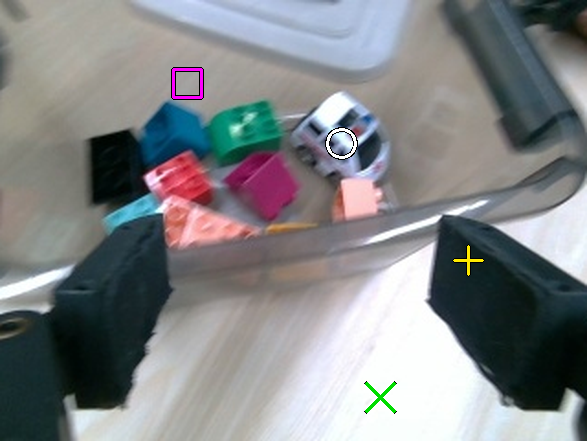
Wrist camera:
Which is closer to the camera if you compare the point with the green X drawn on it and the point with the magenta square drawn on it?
The point with the green X drawn on it is nearer the lens.
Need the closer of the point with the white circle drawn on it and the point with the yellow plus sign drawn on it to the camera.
The point with the yellow plus sign drawn on it is in front.
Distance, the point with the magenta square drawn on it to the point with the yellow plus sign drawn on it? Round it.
Straight line: 28 cm.
